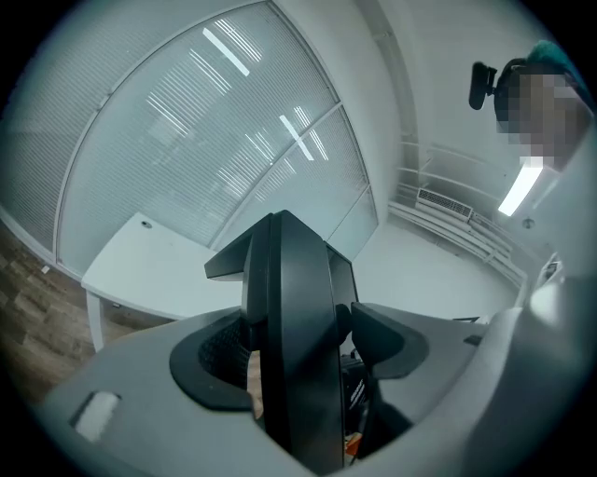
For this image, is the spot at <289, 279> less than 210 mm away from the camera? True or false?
True
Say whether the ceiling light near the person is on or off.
on
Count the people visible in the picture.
one person
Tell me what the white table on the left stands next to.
The white table is next to a glass partition wall with blinds.
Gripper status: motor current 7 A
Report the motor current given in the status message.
The motor current is 7 A.
